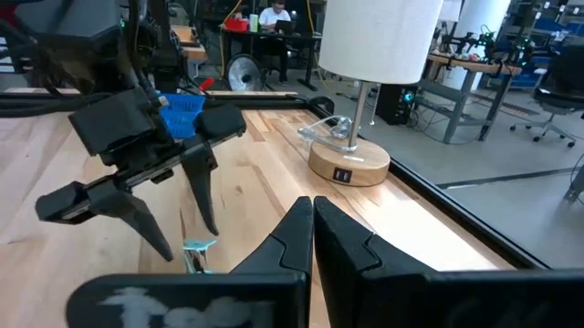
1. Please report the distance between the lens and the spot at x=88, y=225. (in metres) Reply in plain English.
The spot at x=88, y=225 sits about 0.33 meters away.
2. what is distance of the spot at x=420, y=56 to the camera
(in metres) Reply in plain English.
Roughly 0.39 meters.
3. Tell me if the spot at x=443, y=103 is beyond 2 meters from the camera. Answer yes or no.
Yes.
